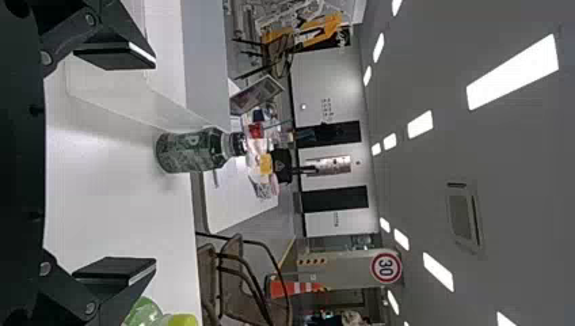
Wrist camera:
how far the surface at (122, 156) from the surface at (553, 266)
Reply in plain English.
Answer:
A string stretched from the surface at (122, 156) to the surface at (553, 266) would measure 3.00 meters.
Not the pixel distance, the real one: how far is the surface at (365, 265) from the surface at (543, 175)? Reply in plain English.
Answer:
The estimated distance from the surface at (543, 175) to the surface at (365, 265) is 2.69 meters.
Which is the more distant of the surface at (365, 265) and the surface at (225, 257)? Reply in plain English.
Answer:
Of the surface at (365, 265) and the surface at (225, 257), the more remote from the camera is the surface at (365, 265).
